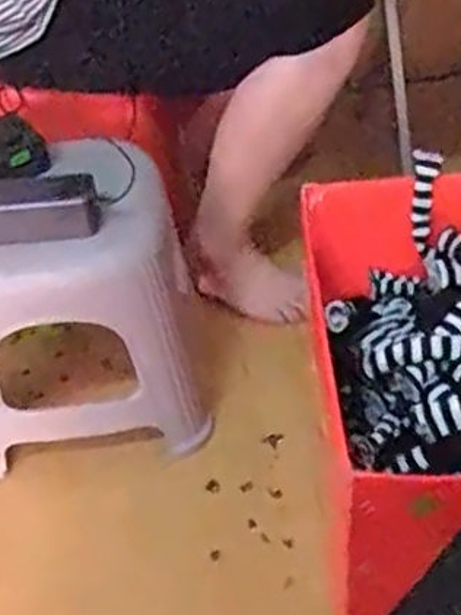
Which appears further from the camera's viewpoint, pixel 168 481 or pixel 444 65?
pixel 444 65

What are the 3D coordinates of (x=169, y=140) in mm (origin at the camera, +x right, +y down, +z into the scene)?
(-89, -246, 1269)

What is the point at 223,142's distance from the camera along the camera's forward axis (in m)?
1.177

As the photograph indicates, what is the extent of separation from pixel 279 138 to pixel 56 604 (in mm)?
654

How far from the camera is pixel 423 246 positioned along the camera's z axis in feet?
2.960

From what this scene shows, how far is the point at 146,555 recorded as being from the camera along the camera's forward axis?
1023 millimetres

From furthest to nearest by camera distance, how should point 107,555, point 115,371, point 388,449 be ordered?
1. point 115,371
2. point 107,555
3. point 388,449

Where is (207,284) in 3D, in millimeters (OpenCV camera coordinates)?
(-33, -35, 1277)

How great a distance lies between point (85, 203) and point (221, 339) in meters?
0.369

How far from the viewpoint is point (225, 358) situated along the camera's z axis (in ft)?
4.008

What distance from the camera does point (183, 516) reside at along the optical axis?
1.045 metres

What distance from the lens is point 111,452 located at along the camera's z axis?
1.092 metres

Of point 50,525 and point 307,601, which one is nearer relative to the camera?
point 307,601

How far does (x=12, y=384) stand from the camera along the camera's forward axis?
1.240m

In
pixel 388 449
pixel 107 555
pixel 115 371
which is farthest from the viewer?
pixel 115 371

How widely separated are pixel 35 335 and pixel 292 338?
0.376 metres

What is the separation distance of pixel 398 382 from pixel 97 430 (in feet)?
1.529

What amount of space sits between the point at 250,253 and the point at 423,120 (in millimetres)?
487

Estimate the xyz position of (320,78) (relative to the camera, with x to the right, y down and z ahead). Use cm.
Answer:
(11.6, -29.7, 110.7)

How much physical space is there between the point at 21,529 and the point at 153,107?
606 millimetres

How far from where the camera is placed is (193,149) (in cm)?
128.1

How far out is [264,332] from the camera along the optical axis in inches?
51.06

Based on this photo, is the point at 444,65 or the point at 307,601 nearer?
the point at 307,601
